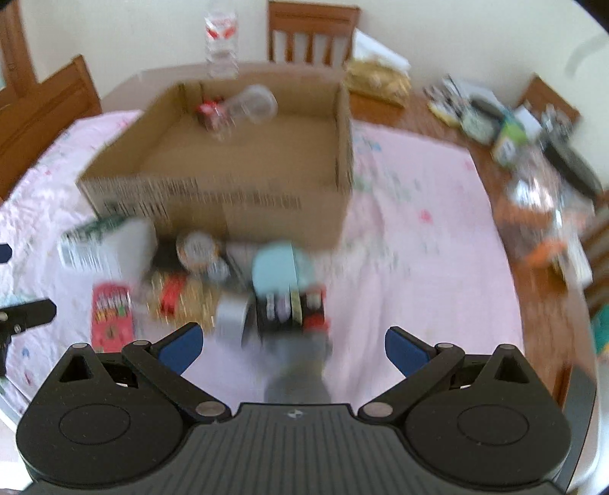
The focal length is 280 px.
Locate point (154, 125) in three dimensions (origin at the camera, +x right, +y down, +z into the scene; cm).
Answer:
(-18.6, -17.8, 30.8)

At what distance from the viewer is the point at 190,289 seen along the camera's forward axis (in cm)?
18.5

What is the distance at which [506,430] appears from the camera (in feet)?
0.130

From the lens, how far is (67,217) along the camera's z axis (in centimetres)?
26.5

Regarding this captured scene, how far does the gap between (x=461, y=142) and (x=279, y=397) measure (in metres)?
0.491

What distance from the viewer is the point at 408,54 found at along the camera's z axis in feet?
3.095

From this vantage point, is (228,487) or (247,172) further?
(247,172)

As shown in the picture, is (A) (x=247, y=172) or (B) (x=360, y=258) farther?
(A) (x=247, y=172)

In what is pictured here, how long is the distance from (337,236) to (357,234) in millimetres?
50

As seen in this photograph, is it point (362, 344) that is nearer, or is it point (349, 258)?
point (362, 344)

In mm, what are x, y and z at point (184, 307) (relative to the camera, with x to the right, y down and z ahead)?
(-75, 31, 178)

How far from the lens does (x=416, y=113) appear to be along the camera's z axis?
0.454m

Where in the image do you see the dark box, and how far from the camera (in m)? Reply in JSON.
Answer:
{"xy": [290, 310], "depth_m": 0.176}

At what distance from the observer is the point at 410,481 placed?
0.034 meters

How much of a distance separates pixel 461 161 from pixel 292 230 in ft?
1.062

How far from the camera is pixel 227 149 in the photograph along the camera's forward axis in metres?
0.324

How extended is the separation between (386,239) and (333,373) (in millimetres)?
142

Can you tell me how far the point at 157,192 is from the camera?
0.203 metres
